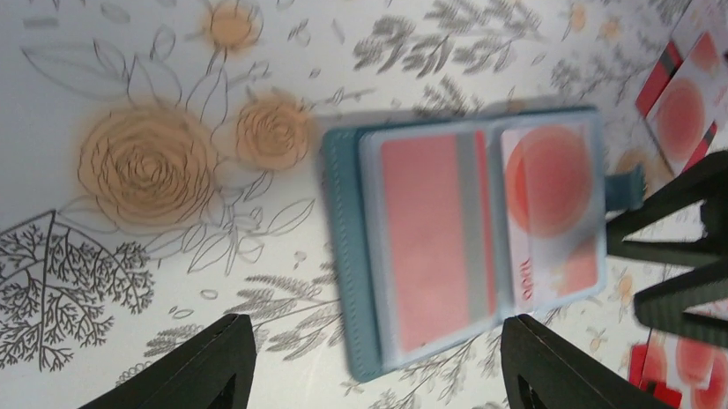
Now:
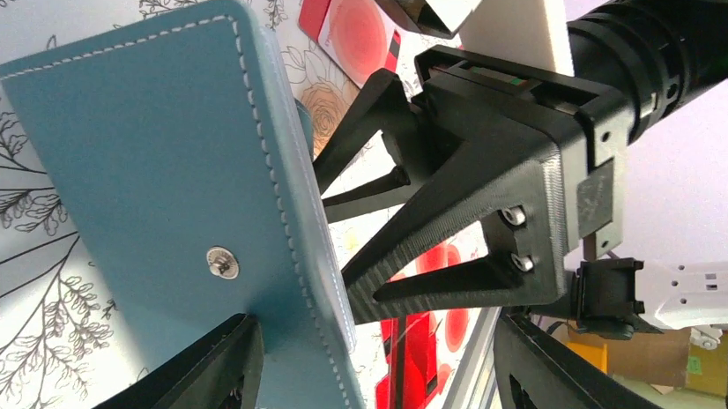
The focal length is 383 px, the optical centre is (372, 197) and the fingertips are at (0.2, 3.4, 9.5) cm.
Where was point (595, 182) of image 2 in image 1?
out of view
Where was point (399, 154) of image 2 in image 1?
[718, 227]
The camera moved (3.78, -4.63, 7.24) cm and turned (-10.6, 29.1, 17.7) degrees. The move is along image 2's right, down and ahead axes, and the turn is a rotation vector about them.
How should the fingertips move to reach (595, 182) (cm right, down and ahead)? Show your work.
Match in image 1: out of view, so can't triangulate
Depth ≈ 11.3 cm
Right of the camera = (x − centre x) × depth ÷ focal length = (595 − 372) × 11.3 ÷ 383 = 6.6 cm
Down from the camera = (y − centre y) × depth ÷ focal length = (182 − 197) × 11.3 ÷ 383 = -0.4 cm
From the fingertips = (right, down, depth) − fingertips = (6.6, -0.4, 11.3) − (0.2, 3.4, 9.5) = (6.4, -3.8, 1.8) cm
If I closed now, would that point be between the fingertips? no
